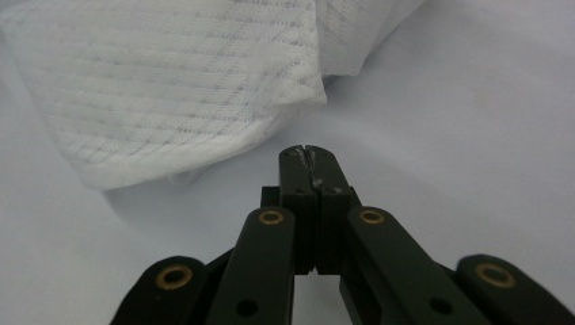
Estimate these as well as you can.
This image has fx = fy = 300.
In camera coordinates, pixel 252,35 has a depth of 10 cm.
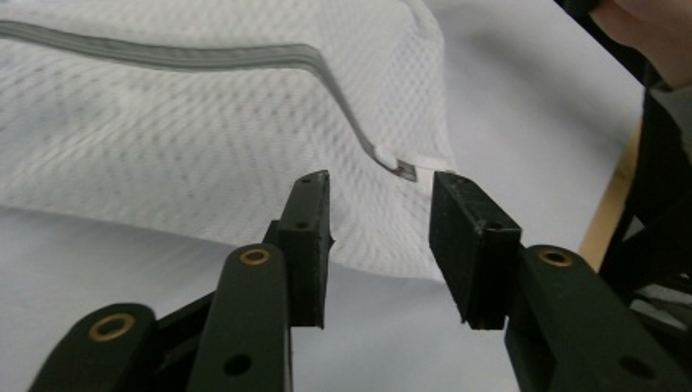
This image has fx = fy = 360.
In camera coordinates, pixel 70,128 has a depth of 15 cm.
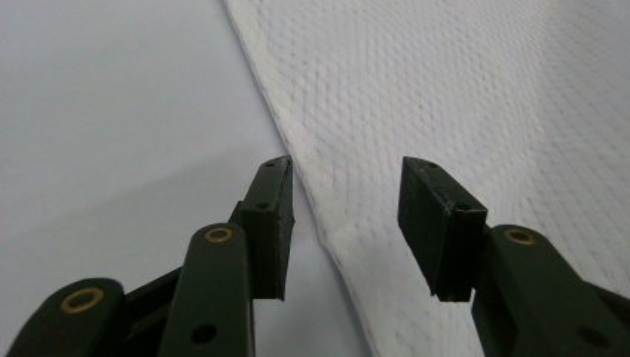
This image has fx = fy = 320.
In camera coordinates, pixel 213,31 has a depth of 16 cm.
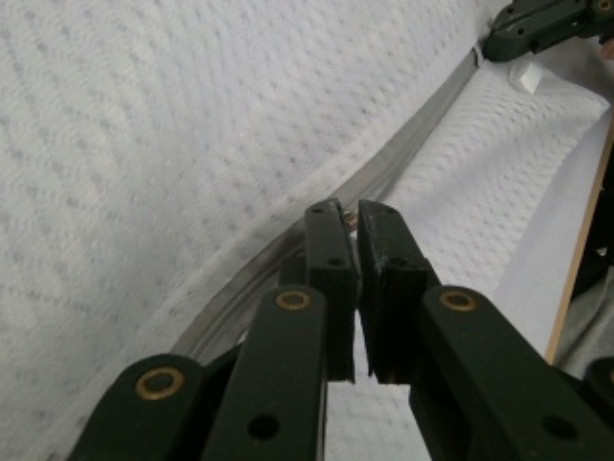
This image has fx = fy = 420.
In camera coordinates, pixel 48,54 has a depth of 11 cm.
